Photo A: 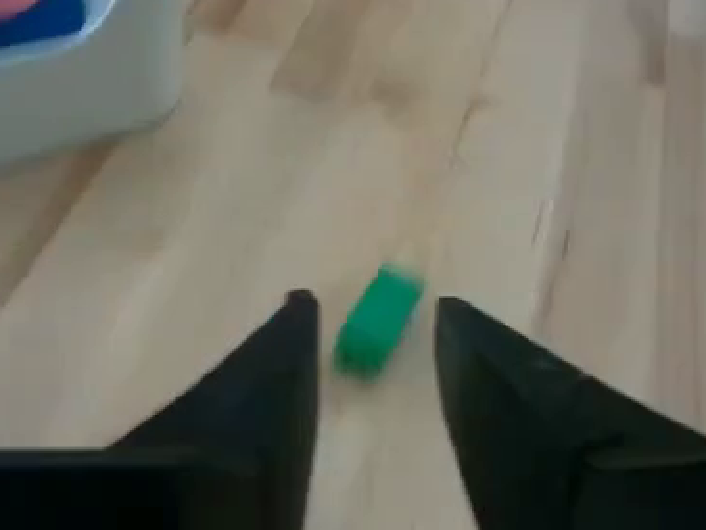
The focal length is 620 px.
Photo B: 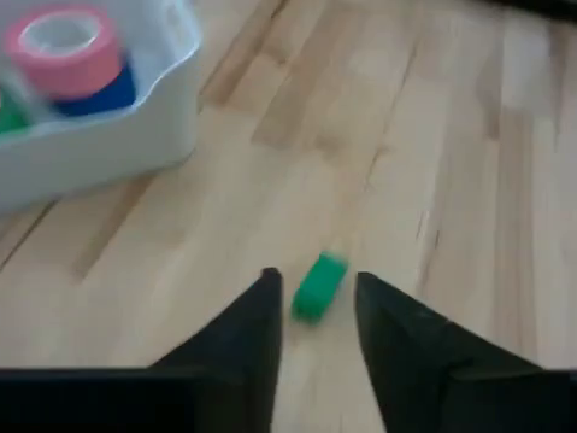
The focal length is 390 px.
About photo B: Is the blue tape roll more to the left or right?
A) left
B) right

A

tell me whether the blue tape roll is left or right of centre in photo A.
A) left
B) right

A

